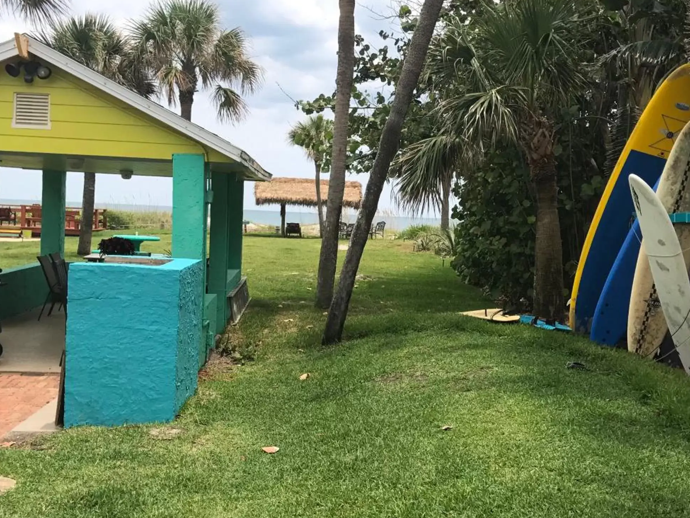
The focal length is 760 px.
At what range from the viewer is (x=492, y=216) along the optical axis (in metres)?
15.0

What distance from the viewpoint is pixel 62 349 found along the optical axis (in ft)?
32.2

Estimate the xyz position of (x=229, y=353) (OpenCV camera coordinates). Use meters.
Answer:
(-1.57, 1.30, 10.37)

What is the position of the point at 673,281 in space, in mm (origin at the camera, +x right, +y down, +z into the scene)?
(3425, 236, 7721)

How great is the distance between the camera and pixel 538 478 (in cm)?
468

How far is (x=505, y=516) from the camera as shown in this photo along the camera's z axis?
163 inches

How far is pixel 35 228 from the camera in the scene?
3679 cm

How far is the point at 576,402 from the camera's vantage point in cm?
631

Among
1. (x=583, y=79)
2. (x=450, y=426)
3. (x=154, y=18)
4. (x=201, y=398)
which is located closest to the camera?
(x=450, y=426)

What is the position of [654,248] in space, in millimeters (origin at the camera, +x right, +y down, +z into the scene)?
(3280, -116, 7876)

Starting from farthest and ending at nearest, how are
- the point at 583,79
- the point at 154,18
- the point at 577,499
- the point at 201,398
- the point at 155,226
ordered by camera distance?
the point at 155,226 → the point at 154,18 → the point at 583,79 → the point at 201,398 → the point at 577,499

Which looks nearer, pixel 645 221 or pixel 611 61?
pixel 645 221

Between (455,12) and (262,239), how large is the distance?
952 inches

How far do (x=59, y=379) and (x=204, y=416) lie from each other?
2069mm

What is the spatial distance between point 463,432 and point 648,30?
8.21 meters

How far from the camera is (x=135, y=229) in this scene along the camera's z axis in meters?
41.3

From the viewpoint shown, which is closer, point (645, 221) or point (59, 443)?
point (59, 443)

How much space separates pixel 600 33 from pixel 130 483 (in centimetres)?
1122

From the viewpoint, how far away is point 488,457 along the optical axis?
16.9 feet

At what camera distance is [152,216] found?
4570cm

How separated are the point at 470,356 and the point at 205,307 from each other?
11.7 ft

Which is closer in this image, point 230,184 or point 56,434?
point 56,434

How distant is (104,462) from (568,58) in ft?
25.5
